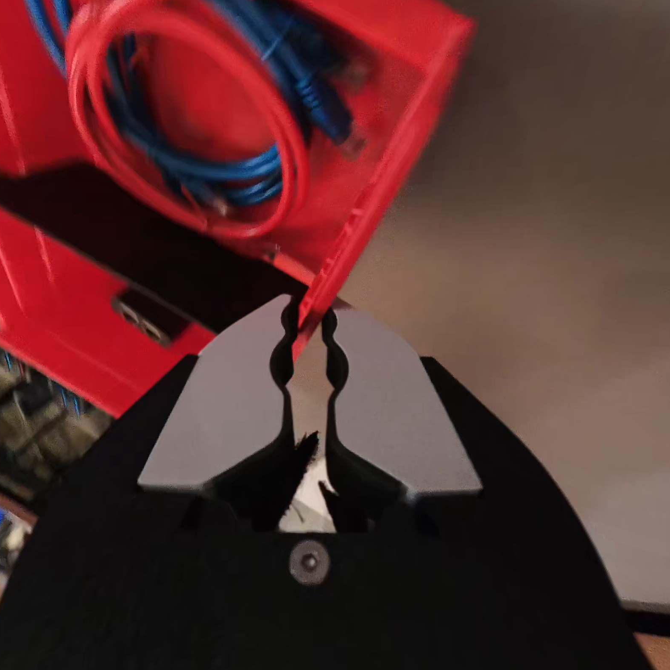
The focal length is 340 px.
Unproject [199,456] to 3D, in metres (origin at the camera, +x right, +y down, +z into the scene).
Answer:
(-0.028, 0.024, 0.067)

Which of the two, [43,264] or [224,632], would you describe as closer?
[224,632]

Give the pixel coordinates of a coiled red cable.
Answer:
(295, 146)

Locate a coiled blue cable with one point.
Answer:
[207,173]

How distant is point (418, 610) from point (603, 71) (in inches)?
7.30

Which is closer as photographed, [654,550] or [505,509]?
[505,509]

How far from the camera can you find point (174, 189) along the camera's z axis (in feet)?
0.613

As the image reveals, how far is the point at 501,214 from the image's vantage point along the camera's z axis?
0.179 m

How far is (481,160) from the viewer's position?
16.6 centimetres

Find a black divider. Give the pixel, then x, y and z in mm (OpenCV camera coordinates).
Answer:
[141, 235], at (-112, -57, 183)

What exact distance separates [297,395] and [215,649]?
0.985 ft

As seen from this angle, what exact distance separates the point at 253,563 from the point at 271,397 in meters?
0.037

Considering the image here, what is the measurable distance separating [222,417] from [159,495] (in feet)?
0.063

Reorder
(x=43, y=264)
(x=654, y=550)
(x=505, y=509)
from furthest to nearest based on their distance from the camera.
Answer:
(x=654, y=550) → (x=43, y=264) → (x=505, y=509)

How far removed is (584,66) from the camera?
0.448ft

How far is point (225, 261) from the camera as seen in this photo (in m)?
0.201

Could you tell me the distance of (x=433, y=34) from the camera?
0.090 metres

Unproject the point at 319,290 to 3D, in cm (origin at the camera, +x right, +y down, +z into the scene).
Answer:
(-0.7, -1.6, 12.1)

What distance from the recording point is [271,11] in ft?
0.378

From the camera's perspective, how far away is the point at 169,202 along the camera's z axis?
0.601ft

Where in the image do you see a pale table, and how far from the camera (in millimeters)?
(559, 270), 188 millimeters
